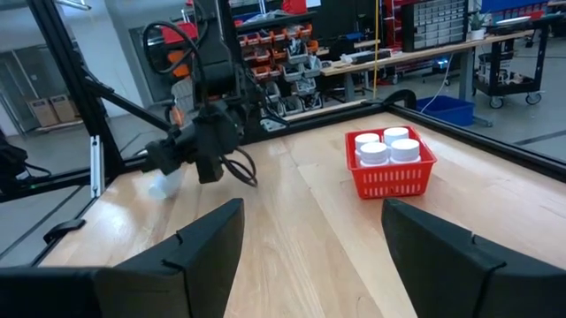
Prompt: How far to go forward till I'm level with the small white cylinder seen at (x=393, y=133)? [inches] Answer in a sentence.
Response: The small white cylinder seen at (x=393, y=133) lies ahead of the gripper tips, along the gripper axis, by 12.7 in.

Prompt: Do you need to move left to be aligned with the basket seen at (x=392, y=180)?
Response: No.

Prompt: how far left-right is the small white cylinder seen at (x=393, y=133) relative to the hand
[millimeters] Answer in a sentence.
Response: Lining my fingers up with the small white cylinder seen at (x=393, y=133) takes a sideways move of 155 mm right.

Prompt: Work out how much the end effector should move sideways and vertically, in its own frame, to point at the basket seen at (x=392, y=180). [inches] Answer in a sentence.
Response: To line the gripper up with the basket seen at (x=392, y=180) in its own frame, it should move 5.4 in right and 4.2 in down.

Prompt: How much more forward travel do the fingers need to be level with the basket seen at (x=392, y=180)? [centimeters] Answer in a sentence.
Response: The approach-axis offset between the TCP and the basket seen at (x=392, y=180) is 26.2 cm.

